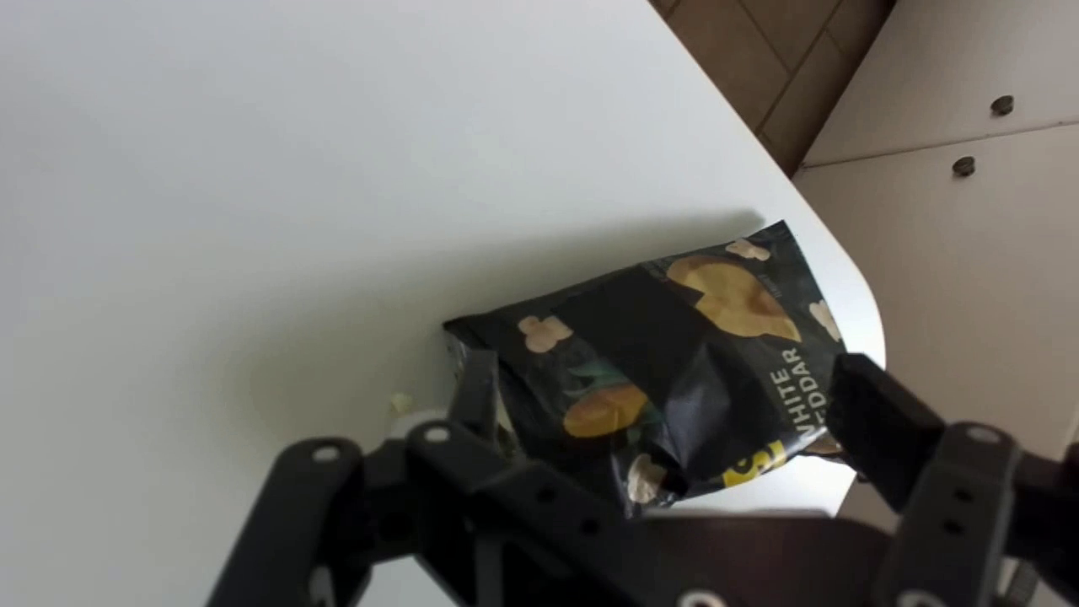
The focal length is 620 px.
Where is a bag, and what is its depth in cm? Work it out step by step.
Position in the image: (664, 361)
Edge pixels: (624, 270), (692, 496)
Span in pixels = √((692 - 624)² + (496 - 270)²) = 236 px
True span ≈ 8.9 cm
Depth = focal length × true span / span in pixels = 620 × 8.9 / 236 = 23.4 cm
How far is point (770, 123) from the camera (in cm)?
117.5
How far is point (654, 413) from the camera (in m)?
0.200
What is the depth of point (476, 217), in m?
0.236
